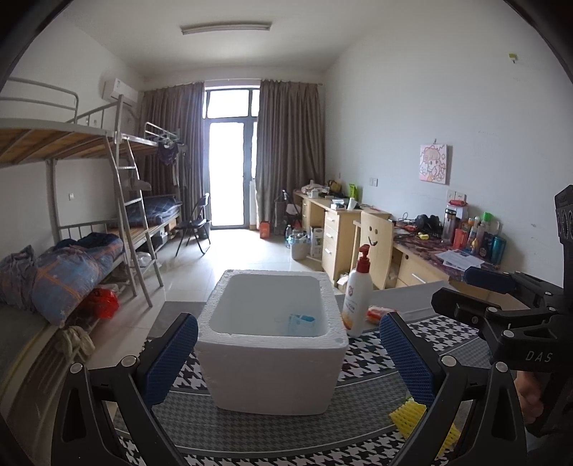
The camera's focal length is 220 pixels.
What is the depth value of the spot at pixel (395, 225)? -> 142 cm.
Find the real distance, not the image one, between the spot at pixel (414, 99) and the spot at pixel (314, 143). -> 236 cm.
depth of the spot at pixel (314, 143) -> 352 cm.
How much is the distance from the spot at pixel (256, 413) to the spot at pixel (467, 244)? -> 136 cm.
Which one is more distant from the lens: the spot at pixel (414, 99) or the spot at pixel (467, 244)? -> The spot at pixel (414, 99).
